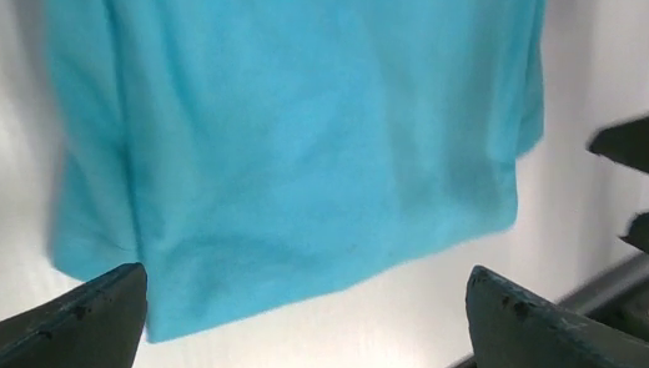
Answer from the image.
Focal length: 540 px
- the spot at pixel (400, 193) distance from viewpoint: 27.3 centimetres
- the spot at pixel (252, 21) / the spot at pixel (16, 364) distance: 15.0 centimetres
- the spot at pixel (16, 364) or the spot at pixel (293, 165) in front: The spot at pixel (16, 364)
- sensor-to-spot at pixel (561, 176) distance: 38.6 centimetres
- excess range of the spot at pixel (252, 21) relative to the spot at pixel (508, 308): 8.5 centimetres
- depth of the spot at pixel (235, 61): 19.9 centimetres
